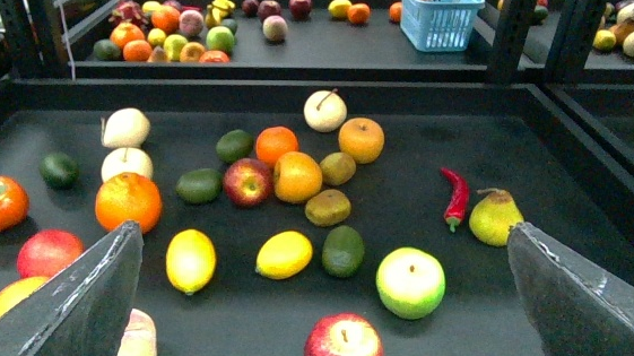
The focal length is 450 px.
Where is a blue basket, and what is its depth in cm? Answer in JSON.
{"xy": [439, 24], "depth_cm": 134.9}
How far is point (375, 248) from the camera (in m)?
0.660
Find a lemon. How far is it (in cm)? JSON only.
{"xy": [286, 253], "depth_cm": 59.8}
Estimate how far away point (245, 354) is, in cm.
51.8
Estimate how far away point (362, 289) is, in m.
0.594
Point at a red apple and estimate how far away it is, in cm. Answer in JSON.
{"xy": [344, 346], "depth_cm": 45.3}
